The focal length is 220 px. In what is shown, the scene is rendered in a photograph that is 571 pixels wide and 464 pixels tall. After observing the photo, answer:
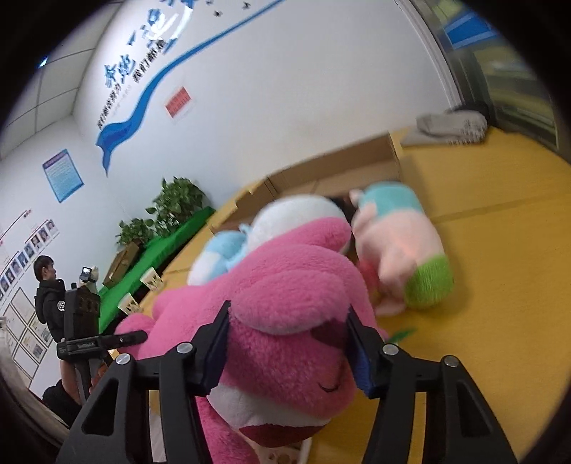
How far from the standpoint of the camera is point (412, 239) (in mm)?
183

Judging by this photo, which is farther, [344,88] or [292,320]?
[344,88]

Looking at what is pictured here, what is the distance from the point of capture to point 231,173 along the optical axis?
1290mm

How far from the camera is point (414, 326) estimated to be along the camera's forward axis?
0.19 meters

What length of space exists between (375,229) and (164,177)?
5.585ft

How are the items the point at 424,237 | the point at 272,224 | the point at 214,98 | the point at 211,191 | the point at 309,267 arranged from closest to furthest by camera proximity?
1. the point at 309,267
2. the point at 424,237
3. the point at 272,224
4. the point at 214,98
5. the point at 211,191

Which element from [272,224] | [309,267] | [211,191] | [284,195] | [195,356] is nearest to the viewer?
[195,356]

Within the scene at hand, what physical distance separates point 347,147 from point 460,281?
1.610ft

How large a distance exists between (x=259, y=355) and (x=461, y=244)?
296 mm

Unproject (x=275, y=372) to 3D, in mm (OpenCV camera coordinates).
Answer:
(-6, 60, 90)

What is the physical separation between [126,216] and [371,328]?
2.65m

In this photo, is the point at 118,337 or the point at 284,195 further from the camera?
the point at 284,195

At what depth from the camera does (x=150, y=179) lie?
1508 millimetres

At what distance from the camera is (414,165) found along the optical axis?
46.8 centimetres

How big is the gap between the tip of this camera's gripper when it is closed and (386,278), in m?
0.10

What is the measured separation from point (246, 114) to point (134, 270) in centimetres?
121.3

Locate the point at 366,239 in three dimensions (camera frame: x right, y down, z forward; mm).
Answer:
(80, -6, 211)

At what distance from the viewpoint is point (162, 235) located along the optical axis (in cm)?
141.6

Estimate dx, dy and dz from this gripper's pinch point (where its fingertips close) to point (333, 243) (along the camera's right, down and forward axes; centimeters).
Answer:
(3.1, -3.7, 2.4)

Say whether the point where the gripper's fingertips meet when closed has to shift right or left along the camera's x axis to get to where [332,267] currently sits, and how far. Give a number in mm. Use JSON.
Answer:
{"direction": "right", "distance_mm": 23}

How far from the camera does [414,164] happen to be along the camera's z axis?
471 millimetres

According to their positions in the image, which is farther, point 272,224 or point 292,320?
point 272,224

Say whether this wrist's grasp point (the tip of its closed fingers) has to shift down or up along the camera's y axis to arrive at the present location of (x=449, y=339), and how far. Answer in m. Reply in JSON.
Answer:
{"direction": "down", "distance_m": 0.058}

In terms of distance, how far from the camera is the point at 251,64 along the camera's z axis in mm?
810

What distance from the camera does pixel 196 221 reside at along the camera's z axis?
4.597ft

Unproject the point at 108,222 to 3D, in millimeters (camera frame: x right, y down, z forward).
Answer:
(-1940, -243, 1772)

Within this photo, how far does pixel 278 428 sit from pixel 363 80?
1131 millimetres
